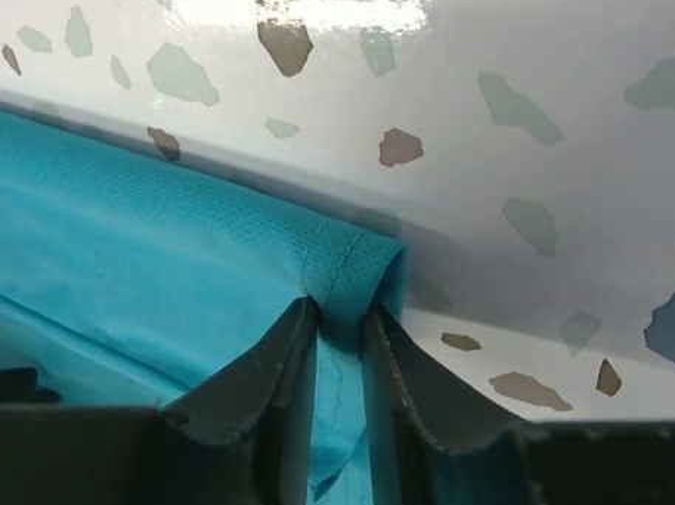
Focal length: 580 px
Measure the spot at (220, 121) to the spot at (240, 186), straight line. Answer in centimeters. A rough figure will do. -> 2 centimeters.
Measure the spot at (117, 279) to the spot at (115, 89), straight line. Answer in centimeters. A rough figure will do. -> 8 centimeters.
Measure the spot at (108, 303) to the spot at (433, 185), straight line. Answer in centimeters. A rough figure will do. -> 14 centimeters.
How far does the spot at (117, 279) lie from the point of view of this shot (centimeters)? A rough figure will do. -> 20 centimeters.
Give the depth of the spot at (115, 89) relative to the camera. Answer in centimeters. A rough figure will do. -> 15 centimeters.
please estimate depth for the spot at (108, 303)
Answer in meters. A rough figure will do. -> 0.21 meters.
